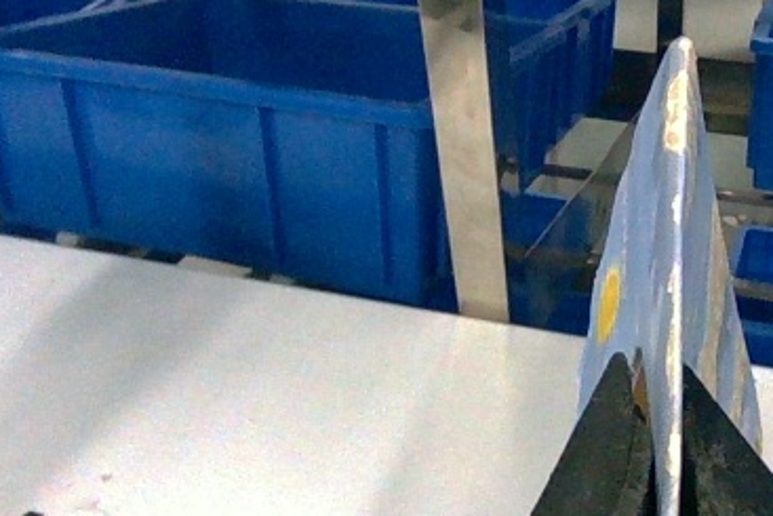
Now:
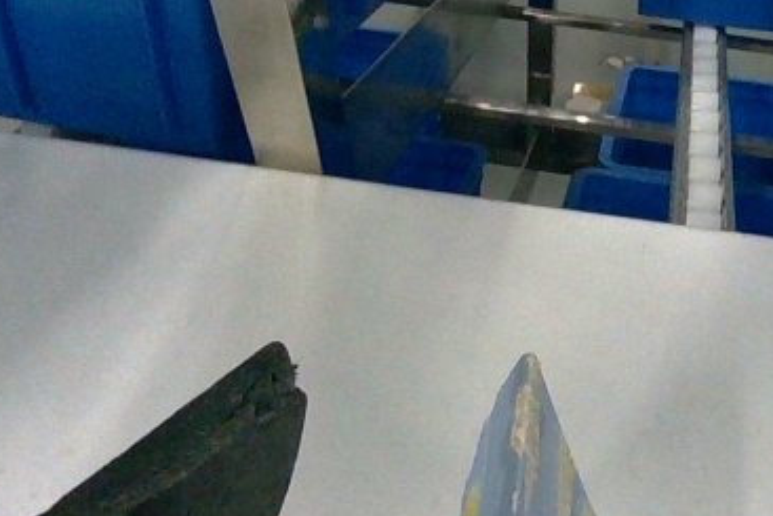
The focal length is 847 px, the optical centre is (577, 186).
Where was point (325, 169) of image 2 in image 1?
[512, 319]
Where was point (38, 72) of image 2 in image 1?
[291, 238]
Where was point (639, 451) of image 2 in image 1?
out of view
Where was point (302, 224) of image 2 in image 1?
[496, 362]
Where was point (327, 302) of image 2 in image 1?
[518, 423]
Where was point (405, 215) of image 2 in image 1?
[574, 358]
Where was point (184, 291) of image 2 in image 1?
[412, 410]
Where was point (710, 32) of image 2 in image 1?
out of view
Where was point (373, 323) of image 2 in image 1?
[553, 440]
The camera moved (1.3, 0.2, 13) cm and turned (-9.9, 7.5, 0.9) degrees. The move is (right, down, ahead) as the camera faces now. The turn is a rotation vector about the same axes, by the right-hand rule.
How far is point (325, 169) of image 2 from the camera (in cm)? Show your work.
Match in image 1: (512, 319)
Lens distortion: small
Corrected for the turn = (512, 319) rotated by (9.9, -7.5, -0.9) degrees = (401, 174)
Shift in x = 401 - 325 = 76 px
Pixels from centre = 401 - 577 = -176 px
Depth = (focal length * move right - pixels from centre * move ahead) / shift = (847 * 1.3 - (-176) * 13) / 76 = (1101.1 - (-2288)) / 76 = 3389.1 / 76 = 44.6 cm
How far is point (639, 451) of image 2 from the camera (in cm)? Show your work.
Match in image 1: out of view, so can't triangulate
Estimated depth ≈ 33.3 cm
